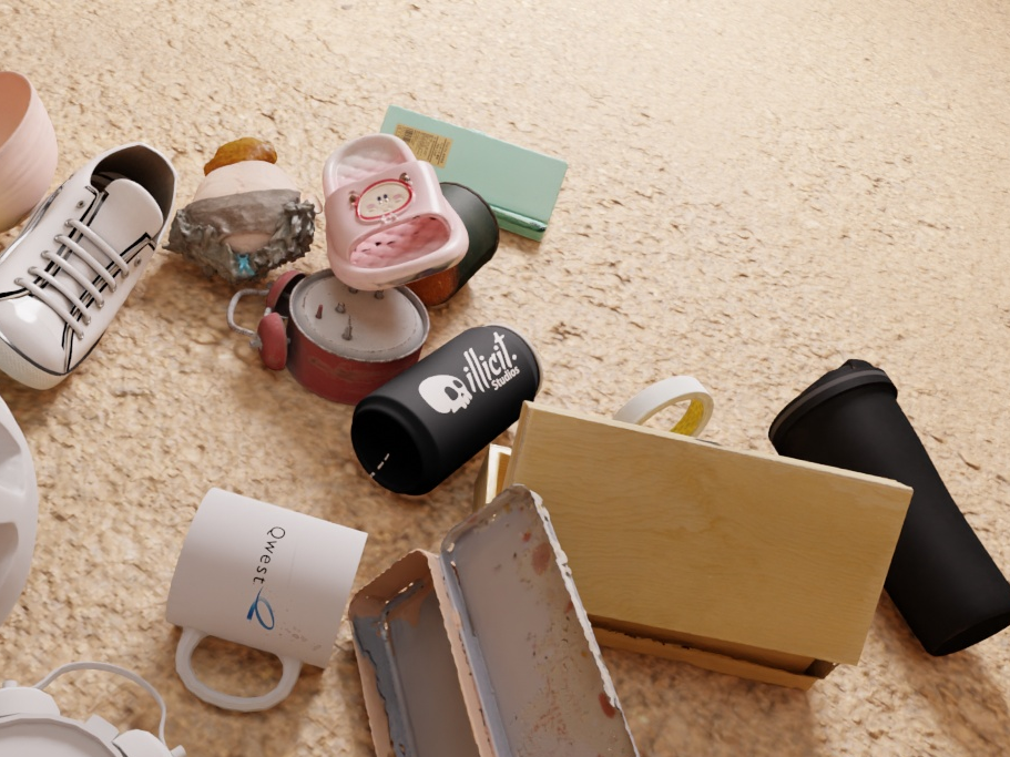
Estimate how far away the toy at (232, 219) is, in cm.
85.9
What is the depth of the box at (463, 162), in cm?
99.0
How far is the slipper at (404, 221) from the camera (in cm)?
80.8
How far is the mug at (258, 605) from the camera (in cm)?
60.1
